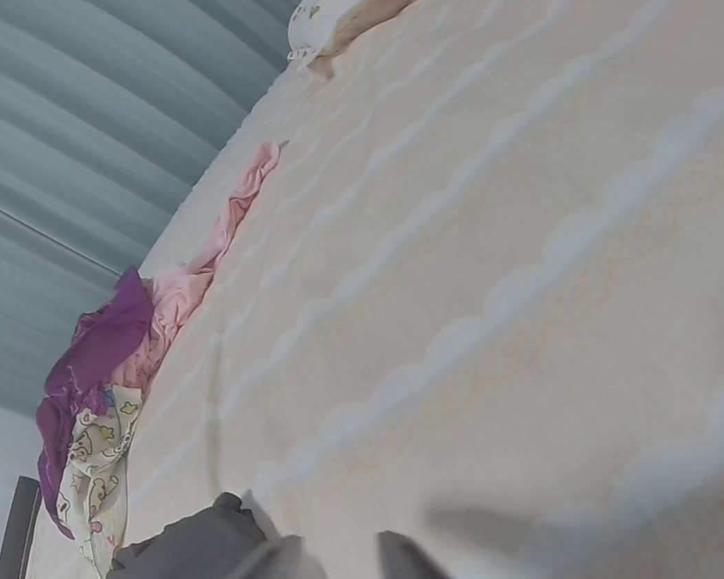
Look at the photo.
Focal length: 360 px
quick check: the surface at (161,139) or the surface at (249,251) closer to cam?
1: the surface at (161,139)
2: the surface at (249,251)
2
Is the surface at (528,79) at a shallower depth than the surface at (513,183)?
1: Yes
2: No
2
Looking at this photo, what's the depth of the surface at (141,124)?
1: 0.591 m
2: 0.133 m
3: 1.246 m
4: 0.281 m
3
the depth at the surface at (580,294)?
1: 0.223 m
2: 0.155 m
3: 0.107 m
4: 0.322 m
3
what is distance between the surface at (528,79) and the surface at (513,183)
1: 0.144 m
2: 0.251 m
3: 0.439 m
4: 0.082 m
4
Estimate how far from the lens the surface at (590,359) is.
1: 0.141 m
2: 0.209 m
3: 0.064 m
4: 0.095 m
4
